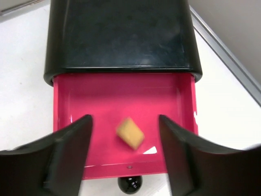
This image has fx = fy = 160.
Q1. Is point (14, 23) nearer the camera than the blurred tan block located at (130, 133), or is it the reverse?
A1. the blurred tan block located at (130, 133)

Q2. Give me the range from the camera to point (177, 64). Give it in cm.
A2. 18.3 cm

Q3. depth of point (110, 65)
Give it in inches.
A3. 6.8 in

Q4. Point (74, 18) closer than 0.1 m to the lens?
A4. no

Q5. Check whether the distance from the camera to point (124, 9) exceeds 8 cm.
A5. yes

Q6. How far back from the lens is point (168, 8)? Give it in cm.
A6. 20.2 cm

